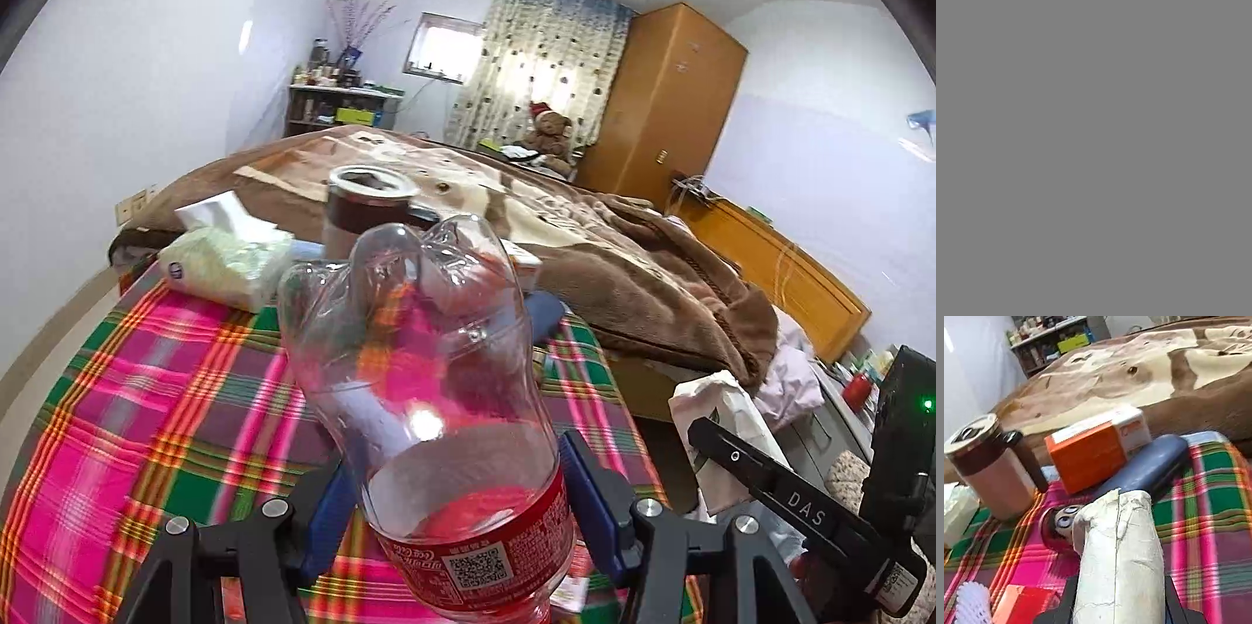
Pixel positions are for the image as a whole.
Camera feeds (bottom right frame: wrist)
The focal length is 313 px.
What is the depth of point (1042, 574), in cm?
31.8
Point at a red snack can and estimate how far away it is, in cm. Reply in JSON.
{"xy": [1059, 526], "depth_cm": 29.4}
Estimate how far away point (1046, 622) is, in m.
0.091
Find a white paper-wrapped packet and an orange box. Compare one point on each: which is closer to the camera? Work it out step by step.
White paper-wrapped packet: pixel (1117, 604), depth ≈ 8.6 cm
Orange box: pixel (1095, 450), depth ≈ 37.9 cm
Comparison: 8.6 < 37.9
Answer: white paper-wrapped packet
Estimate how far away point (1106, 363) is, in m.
1.229
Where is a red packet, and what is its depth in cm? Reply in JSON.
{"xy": [1021, 612], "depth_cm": 26.2}
